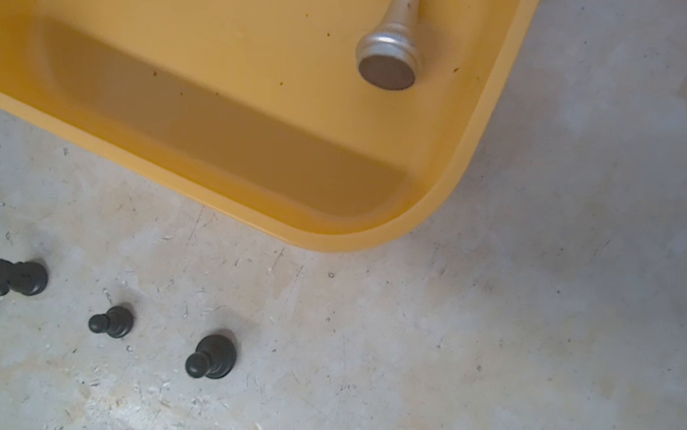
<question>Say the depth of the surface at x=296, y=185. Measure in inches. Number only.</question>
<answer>9</answer>
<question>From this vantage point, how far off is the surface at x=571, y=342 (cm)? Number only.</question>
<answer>21</answer>
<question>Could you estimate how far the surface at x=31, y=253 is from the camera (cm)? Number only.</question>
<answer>23</answer>
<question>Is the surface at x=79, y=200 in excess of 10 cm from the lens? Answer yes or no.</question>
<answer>Yes.</answer>
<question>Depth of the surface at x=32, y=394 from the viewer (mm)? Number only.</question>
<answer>222</answer>
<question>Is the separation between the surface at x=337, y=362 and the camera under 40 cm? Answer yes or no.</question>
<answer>Yes.</answer>
